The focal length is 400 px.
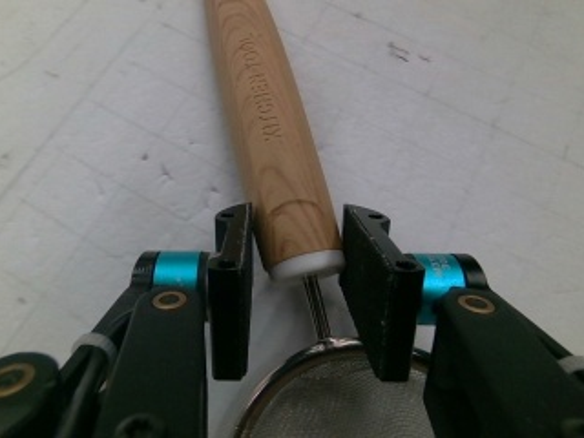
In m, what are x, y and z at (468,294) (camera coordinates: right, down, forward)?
(0.030, 0.013, 0.071)

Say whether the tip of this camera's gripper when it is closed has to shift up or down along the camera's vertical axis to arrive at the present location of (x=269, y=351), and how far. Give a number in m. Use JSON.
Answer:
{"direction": "down", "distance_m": 0.029}

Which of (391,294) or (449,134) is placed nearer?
(391,294)

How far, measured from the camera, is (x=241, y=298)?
7.1 centimetres

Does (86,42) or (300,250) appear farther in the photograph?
(86,42)

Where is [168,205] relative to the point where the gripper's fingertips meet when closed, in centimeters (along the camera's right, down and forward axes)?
(-3.8, -1.2, 0.5)

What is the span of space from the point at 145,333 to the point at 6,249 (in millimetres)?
83

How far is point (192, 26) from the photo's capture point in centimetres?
14.1

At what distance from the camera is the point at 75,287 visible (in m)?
0.109

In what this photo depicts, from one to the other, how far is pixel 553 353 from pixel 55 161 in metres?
0.134

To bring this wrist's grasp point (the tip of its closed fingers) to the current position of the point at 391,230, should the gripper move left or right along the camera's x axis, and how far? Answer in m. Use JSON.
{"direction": "right", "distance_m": 0.030}

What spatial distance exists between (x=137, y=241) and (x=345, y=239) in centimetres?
6.3

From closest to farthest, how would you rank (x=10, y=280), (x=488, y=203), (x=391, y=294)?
(x=391, y=294), (x=10, y=280), (x=488, y=203)

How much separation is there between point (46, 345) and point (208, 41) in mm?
111

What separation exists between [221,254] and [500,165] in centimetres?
10.4

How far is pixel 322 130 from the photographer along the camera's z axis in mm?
132

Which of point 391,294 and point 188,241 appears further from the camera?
point 188,241

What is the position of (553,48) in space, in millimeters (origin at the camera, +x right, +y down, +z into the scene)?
(95, -62, 152)

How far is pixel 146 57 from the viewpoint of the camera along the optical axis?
0.135 m

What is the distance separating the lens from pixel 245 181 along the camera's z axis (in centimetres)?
9.7

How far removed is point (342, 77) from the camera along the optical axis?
5.50 inches

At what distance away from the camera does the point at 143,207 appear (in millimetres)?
118

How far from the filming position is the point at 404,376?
0.077m

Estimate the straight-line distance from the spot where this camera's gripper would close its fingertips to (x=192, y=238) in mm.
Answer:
30

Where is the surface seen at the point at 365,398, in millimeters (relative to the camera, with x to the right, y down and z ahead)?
(17, 41, 92)

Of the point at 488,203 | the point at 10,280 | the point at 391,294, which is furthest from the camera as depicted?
the point at 488,203

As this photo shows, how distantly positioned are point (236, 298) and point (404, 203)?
7.5 centimetres
